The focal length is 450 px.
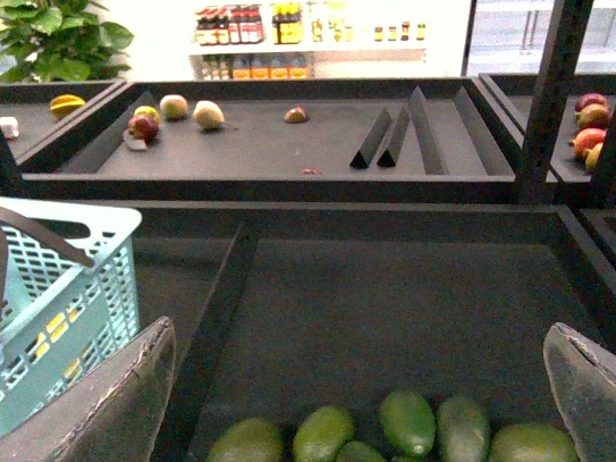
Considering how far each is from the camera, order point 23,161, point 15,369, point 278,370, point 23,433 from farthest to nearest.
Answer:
point 23,161, point 278,370, point 15,369, point 23,433

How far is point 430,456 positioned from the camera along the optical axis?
1.580ft

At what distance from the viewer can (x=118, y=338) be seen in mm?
554

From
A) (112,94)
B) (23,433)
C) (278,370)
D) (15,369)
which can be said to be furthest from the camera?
(112,94)

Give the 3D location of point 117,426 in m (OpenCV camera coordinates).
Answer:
(-0.032, 0.033, 0.076)

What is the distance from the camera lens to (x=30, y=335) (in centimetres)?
38.8

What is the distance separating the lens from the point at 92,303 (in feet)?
1.630

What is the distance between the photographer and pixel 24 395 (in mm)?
400

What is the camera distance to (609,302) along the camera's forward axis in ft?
2.028

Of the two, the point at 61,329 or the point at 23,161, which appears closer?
the point at 61,329

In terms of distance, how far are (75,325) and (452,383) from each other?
44.9cm

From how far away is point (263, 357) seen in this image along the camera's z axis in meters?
0.630

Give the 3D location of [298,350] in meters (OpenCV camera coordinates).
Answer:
(-0.013, 0.168, 0.637)

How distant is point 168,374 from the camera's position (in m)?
0.096

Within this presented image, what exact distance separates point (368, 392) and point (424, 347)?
112mm

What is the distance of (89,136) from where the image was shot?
50.97 inches

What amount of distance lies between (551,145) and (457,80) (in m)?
0.827

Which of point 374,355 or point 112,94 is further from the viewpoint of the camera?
point 112,94

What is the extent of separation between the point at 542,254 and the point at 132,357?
0.849m

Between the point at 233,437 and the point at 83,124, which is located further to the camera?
the point at 83,124

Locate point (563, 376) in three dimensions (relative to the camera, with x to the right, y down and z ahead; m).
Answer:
(0.053, 0.030, 0.091)

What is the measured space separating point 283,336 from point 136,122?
88.0 cm

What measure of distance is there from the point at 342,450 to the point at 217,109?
3.624 ft
